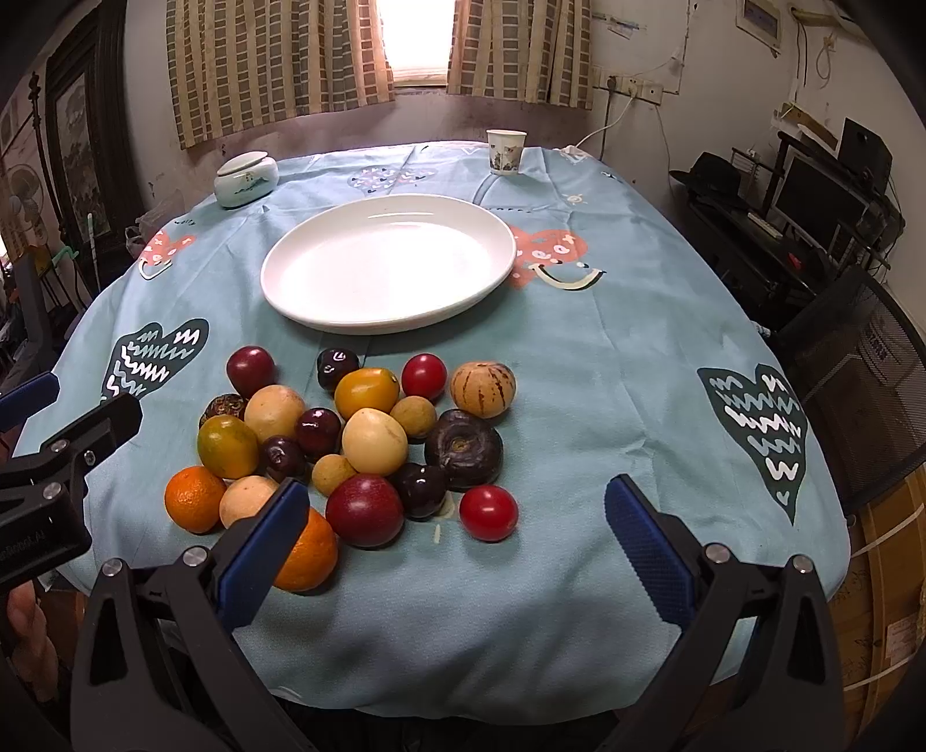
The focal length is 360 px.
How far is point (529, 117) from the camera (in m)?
0.975
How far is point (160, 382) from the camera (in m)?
0.249
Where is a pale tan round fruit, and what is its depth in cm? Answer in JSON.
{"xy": [374, 442], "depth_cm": 18.8}
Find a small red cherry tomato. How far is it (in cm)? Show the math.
Location: (487, 507)
Opposite edges: (459, 513), (518, 513)
Apparent span = 518 − 459 = 59 px
Actual span ≈ 3.0 cm
Distance = focal length × actual span / apparent span = 360 × 3.0 / 59 = 18.3 cm
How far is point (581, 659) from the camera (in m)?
0.127
